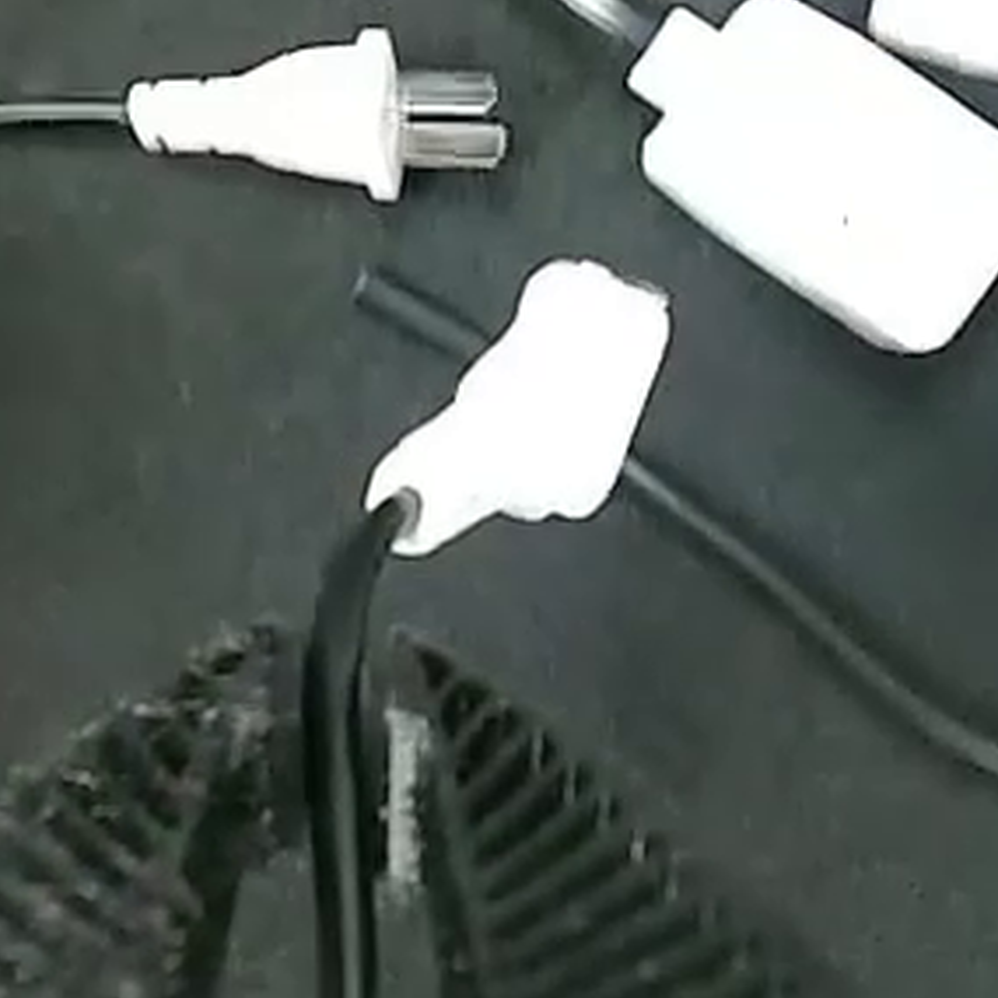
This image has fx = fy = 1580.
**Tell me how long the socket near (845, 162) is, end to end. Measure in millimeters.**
56 mm

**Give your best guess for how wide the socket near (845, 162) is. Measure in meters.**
0.033 m

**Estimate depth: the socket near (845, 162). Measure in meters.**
0.219 m

